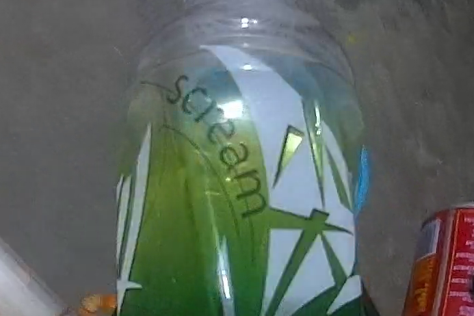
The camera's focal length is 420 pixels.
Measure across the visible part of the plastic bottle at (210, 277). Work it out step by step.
Real size ~ 5.9 cm
Edge pixels: (117, 274), (361, 283)
Size in the image = sqrt((361 - 117)**2 + (283 - 274)**2) = 244 px
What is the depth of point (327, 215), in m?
0.097
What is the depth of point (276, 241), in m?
0.091
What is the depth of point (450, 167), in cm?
98.4
